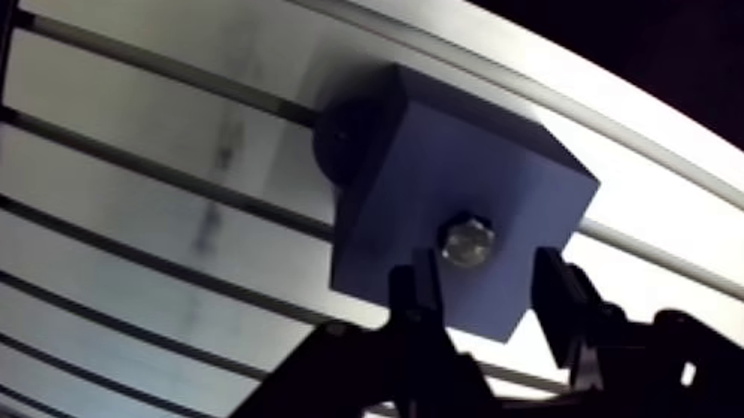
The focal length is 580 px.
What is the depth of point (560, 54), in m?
0.24
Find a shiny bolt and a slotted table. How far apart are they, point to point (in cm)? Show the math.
Shiny bolt: at (468, 239), depth ~ 19.4 cm
Slotted table: at (129, 123), depth ~ 24.6 cm
Offset in the image plane ~ 15.6 cm
Depth offset = 24.6 - 19.4 = 5.2 cm
Distance = sqrt(offset in the image plane**2 + depth offset**2) = sqrt(15.6**2 + 5.2**2) = 16.4 cm
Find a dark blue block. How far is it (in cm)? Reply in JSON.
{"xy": [428, 182], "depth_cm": 19.0}
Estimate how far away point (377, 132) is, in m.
0.22
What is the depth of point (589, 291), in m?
0.15
